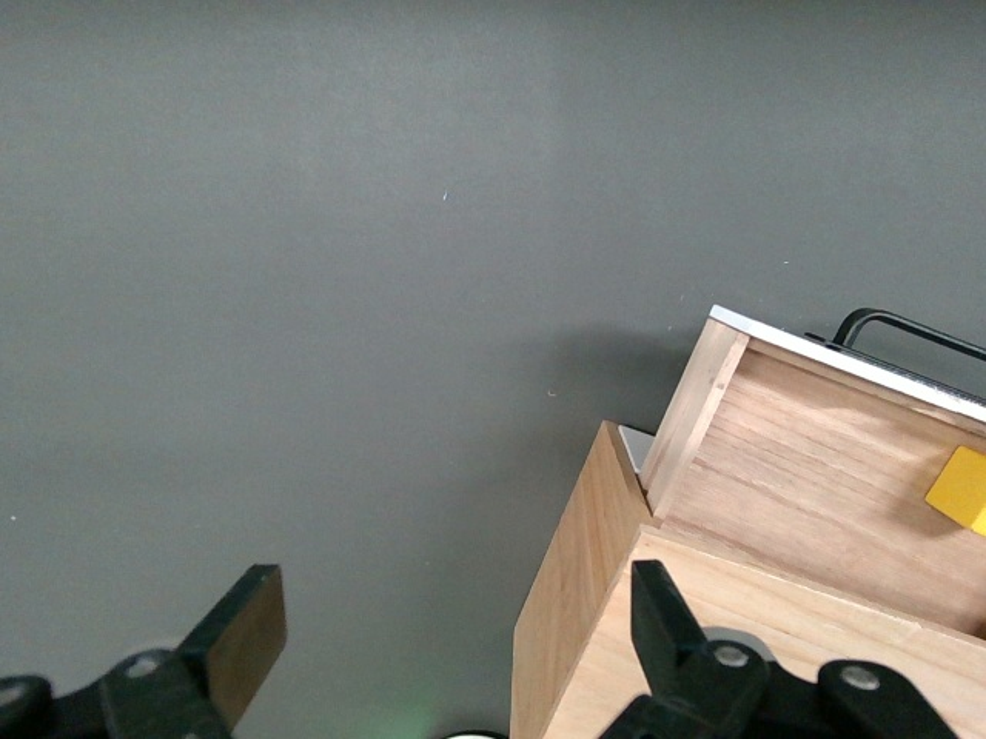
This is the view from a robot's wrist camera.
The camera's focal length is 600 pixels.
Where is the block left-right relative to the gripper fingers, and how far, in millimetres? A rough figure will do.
Right 333 millimeters.

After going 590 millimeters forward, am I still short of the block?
No.

